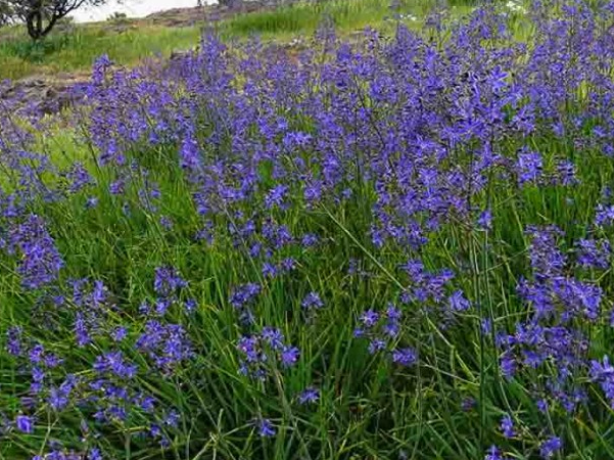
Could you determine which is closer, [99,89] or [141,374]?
[141,374]

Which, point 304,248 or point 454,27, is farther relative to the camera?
point 454,27

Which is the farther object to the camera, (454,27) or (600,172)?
(454,27)

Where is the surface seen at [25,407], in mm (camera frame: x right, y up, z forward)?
(-1056, -655, 2129)

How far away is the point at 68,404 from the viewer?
189cm

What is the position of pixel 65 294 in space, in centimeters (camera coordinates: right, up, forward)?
(-108, -28, 250)

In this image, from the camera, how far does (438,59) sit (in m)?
2.77

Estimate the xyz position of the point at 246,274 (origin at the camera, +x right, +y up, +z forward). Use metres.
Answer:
(-0.28, -0.20, 2.61)

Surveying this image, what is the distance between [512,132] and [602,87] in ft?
6.28

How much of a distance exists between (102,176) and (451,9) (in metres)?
5.76

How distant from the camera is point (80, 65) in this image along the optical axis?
44.8 ft

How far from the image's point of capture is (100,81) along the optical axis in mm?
3453

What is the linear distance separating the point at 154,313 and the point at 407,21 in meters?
6.27

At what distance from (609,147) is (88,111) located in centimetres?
457

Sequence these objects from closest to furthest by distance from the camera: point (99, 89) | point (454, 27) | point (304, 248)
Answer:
1. point (304, 248)
2. point (99, 89)
3. point (454, 27)

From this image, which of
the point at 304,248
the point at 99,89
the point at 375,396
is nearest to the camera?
the point at 375,396

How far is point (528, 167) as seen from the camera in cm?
187

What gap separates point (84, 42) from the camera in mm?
15753

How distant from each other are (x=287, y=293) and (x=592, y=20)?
11.6ft

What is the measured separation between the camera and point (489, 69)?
2097 millimetres

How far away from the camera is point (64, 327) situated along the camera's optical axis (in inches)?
100

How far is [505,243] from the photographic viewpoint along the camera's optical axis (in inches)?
100

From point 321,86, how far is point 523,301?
9.09 feet
